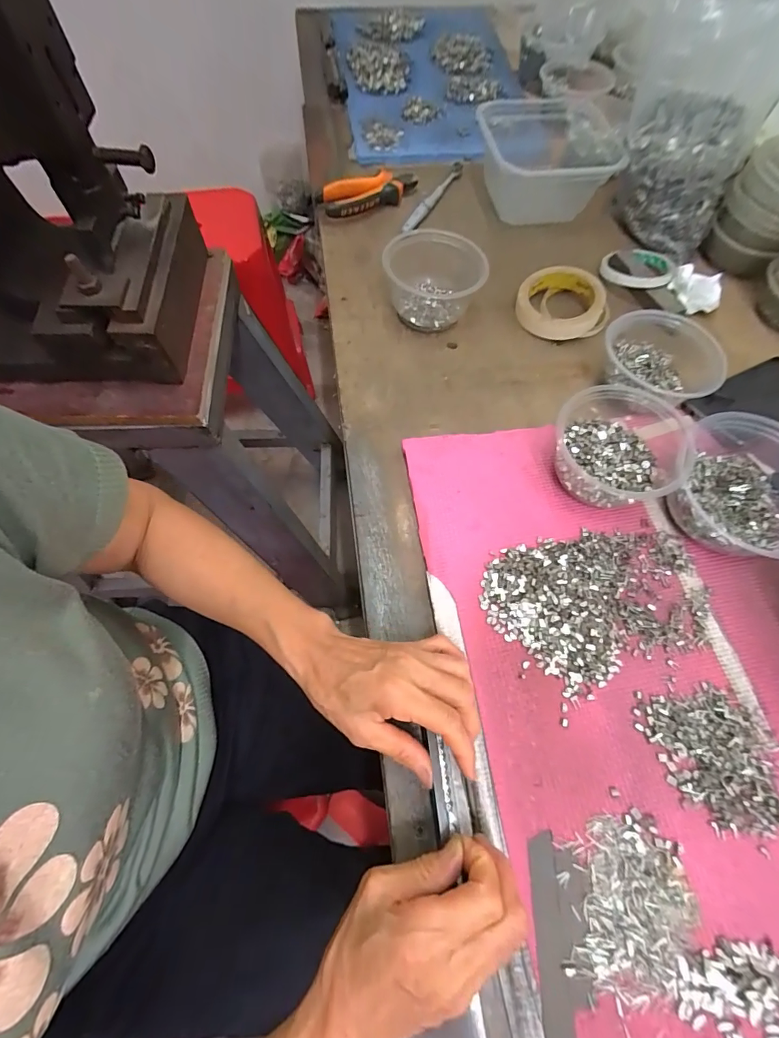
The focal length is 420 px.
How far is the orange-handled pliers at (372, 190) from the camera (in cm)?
58.7
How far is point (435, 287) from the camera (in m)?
0.458
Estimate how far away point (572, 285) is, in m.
0.497
